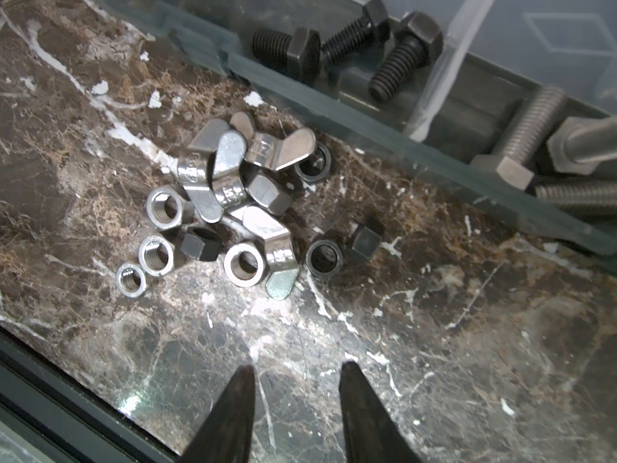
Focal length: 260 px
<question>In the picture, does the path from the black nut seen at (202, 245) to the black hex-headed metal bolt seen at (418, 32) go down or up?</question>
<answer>Up.</answer>
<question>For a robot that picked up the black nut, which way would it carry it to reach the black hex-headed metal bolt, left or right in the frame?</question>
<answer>Right.</answer>
